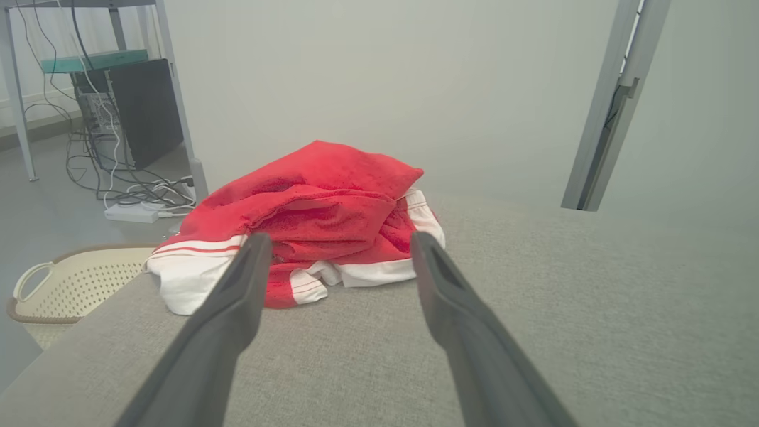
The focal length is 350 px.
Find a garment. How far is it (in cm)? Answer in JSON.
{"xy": [312, 209], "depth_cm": 27.0}
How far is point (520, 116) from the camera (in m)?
0.670
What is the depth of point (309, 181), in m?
0.288
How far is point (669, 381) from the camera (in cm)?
21.0
